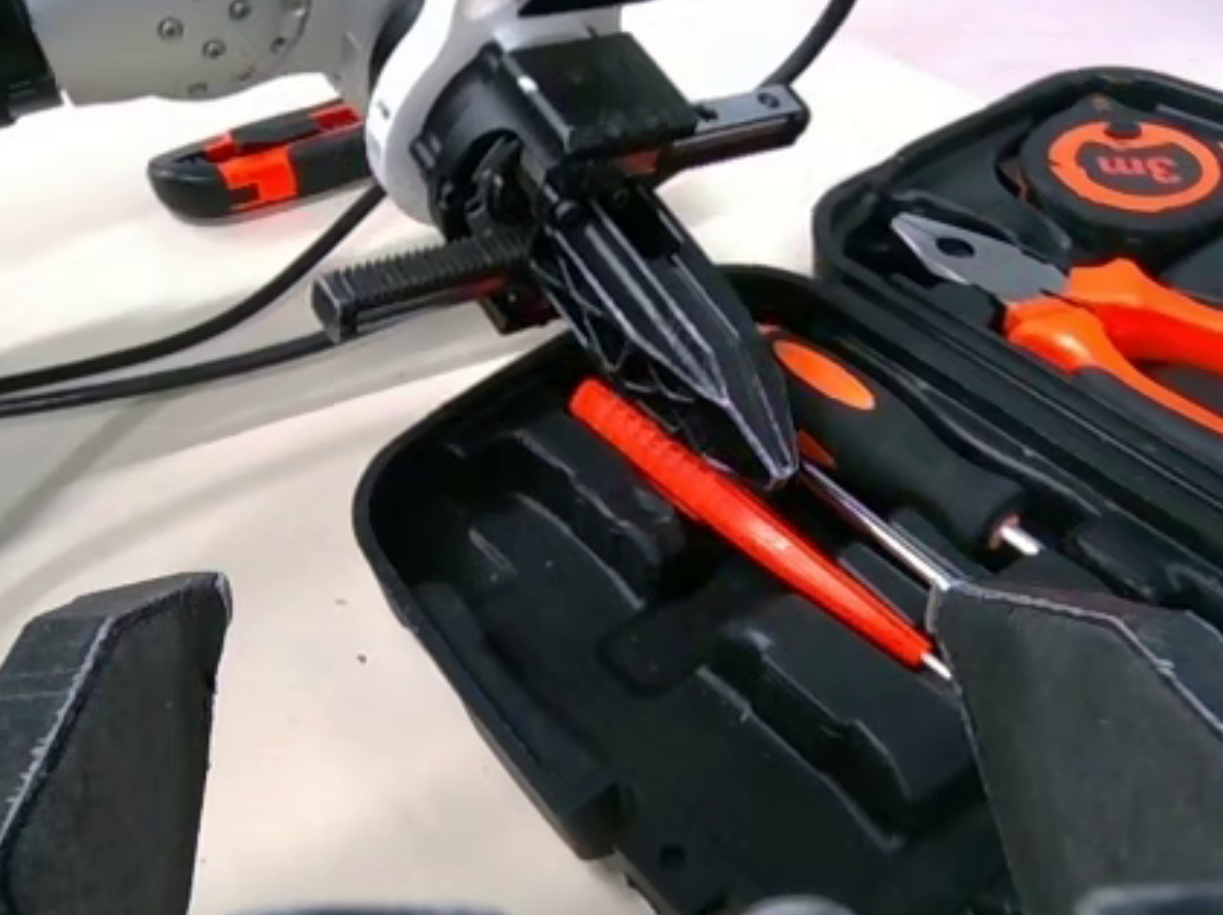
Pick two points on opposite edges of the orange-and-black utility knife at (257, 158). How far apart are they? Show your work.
Real size ≈ 2.9 cm
Edges: (247, 127), (273, 207)
Size in the image = sqrt((273 - 247)^2 + (207 - 127)^2) = 84 px
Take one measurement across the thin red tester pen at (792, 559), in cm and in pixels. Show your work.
Real size ≈ 10.4 cm
Edges: (574, 395), (939, 669)
Size in the image = sqrt((939 - 574)^2 + (669 - 395)^2) = 456 px
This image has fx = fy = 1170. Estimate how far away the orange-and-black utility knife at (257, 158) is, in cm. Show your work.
Distance = focal length * real size / size in the image = 1170 * 2.9 / 84 = 40.4 cm
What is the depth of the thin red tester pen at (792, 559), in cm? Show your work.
Distance = focal length * real size / size in the image = 1170 * 10.4 / 456 = 26.7 cm
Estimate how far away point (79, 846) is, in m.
0.067
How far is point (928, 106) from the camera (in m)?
0.390
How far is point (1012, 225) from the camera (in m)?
0.308
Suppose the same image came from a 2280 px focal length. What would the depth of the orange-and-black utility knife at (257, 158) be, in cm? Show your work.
Distance = focal length * real size / size in the image = 2280 * 2.9 / 84 = 78.7 cm
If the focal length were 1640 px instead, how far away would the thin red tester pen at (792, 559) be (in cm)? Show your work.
Distance = focal length * real size / size in the image = 1640 * 10.4 / 456 = 37.4 cm
